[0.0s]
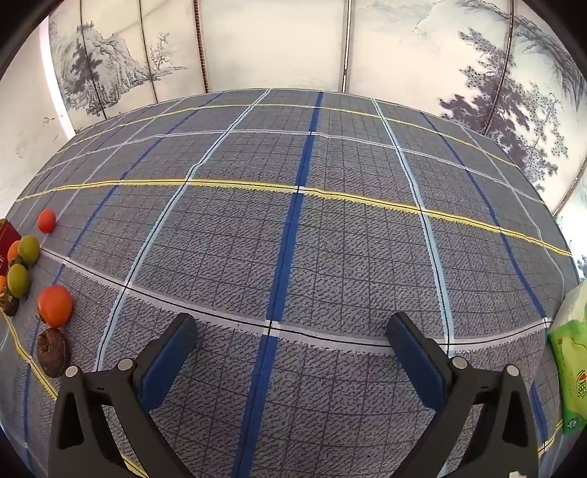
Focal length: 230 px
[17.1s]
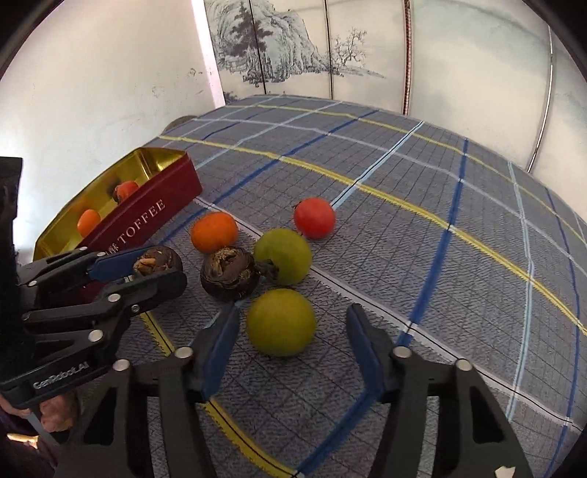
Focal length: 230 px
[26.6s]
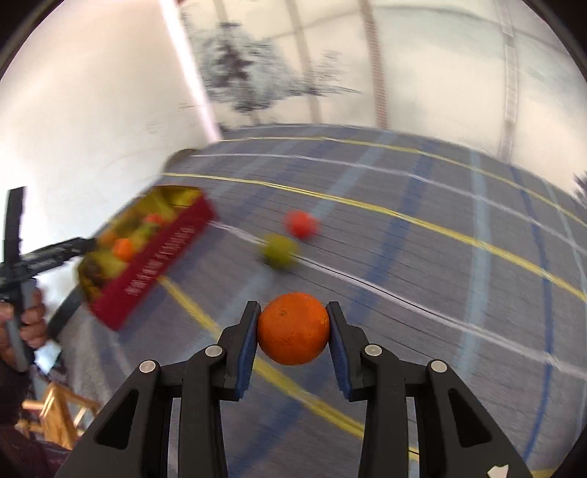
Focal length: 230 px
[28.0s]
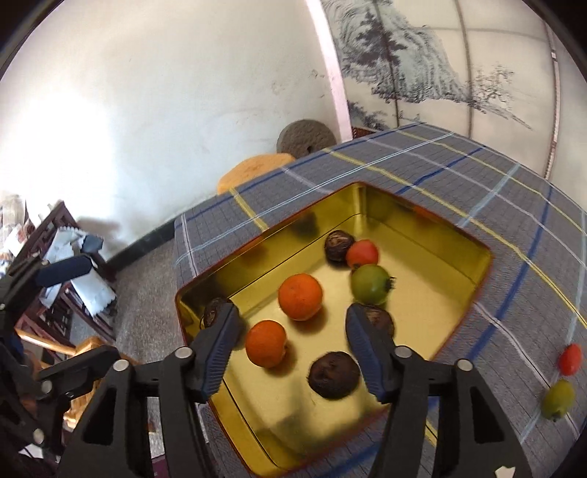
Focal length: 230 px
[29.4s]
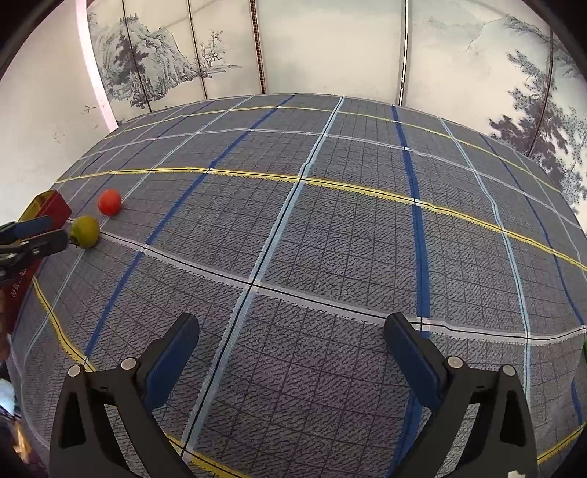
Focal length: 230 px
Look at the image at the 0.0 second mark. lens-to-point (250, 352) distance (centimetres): 10
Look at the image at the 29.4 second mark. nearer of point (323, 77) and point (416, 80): point (416, 80)
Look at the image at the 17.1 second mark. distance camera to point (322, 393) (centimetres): 10
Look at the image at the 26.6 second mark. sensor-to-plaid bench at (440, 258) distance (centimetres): 19
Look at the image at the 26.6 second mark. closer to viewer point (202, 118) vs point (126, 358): point (126, 358)
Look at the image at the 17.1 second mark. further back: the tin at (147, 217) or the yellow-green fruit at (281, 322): tin
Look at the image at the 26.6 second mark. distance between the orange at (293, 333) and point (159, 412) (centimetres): 6
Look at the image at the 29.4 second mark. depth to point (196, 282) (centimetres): 14
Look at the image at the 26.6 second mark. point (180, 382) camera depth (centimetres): 6
